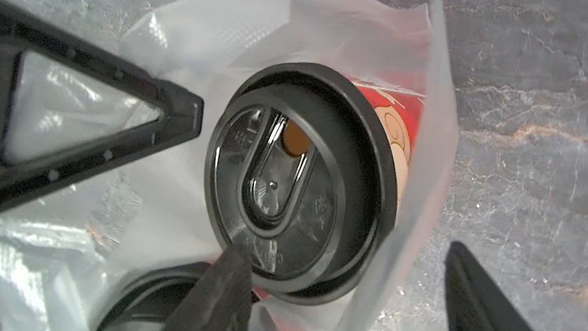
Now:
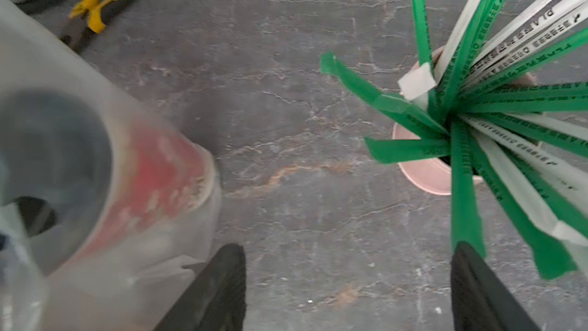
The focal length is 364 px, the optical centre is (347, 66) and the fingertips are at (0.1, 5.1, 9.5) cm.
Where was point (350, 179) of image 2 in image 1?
out of view
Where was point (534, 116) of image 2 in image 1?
out of view
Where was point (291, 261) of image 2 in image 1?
[528, 229]
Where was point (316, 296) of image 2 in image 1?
[553, 278]
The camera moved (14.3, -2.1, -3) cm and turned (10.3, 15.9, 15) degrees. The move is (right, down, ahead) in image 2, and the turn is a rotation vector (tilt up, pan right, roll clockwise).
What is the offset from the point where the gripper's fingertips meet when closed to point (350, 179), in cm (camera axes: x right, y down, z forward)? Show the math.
Same point in image 1: out of view, so can't triangulate
Depth ≈ 34.7 cm
Right of the camera ≈ 0.3 cm
Down from the camera ≈ 10.1 cm
Offset = (right, down, depth) - fingertips = (0.3, 10.1, 34.7) - (0.1, 5.1, 9.5) = (0.2, 5.0, 25.2) cm
Between the fingers? no
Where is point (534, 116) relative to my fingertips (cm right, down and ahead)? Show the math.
Same point in image 1: out of view, so can't triangulate
Depth ≈ 24.7 cm
Right of the camera ≈ 12.7 cm
Down from the camera ≈ 3.2 cm
Offset = (right, down, depth) - fingertips = (12.7, 3.2, 24.7) - (0.1, 5.1, 9.5) = (12.6, -1.9, 15.2) cm
Between the fingers? no
